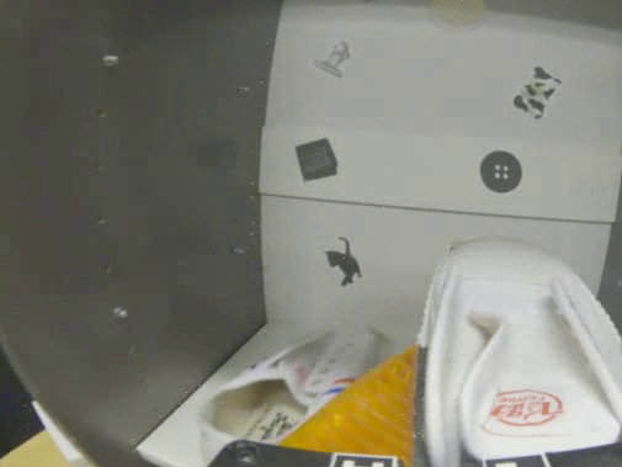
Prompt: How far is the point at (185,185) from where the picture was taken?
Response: 28 cm

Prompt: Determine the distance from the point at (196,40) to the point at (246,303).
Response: 27 cm

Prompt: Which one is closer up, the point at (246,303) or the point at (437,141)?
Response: the point at (437,141)

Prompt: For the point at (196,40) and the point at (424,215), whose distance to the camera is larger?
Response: the point at (424,215)

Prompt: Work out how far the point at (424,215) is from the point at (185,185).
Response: 21 cm

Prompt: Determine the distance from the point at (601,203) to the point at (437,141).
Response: 17 cm

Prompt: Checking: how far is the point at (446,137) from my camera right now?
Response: 34 cm

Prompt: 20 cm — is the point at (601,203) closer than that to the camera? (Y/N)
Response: N

